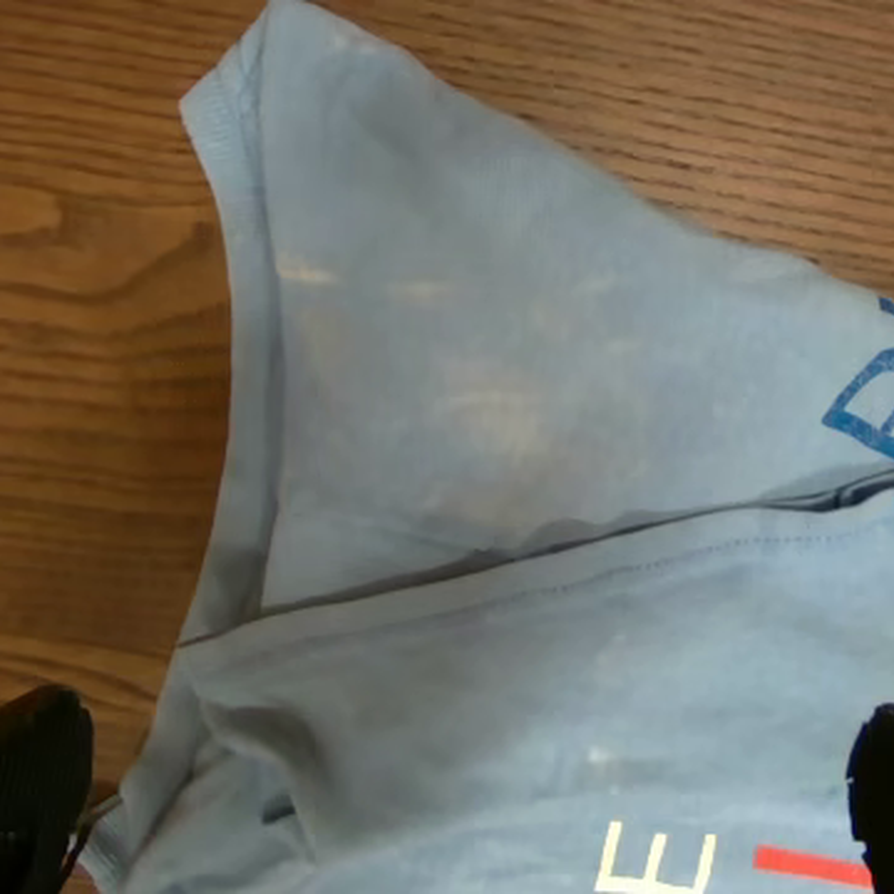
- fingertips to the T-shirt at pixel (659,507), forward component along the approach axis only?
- About 11.8 cm along the axis.
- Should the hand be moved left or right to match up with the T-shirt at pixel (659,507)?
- Going by the photo, right.
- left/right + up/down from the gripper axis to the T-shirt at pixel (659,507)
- Go 4.9 cm to the right and 3.8 cm down.
